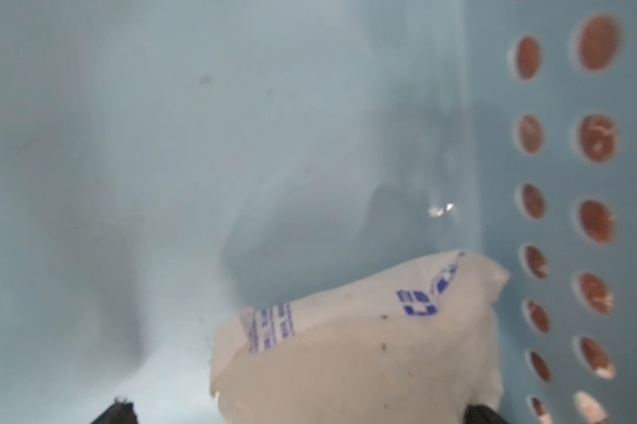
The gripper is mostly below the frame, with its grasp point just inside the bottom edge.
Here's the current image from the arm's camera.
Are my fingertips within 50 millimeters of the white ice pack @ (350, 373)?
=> Yes
